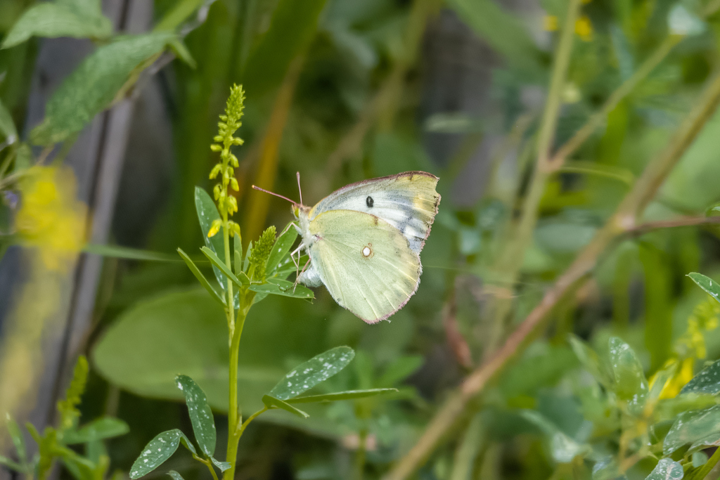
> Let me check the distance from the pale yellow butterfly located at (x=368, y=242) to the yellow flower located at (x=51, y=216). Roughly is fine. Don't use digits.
eighty millimetres
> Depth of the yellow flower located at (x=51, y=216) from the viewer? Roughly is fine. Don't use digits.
one hundred fifty-eight millimetres
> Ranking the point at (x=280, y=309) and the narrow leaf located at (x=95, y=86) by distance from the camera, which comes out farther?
the point at (x=280, y=309)
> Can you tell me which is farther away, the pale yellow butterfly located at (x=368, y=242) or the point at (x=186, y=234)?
the point at (x=186, y=234)
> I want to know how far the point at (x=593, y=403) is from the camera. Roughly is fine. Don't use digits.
one hundred fifty-five millimetres
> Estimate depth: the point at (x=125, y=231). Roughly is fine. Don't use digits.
two hundred twenty-eight millimetres
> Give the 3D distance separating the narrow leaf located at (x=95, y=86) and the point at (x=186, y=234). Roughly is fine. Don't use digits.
sixty millimetres
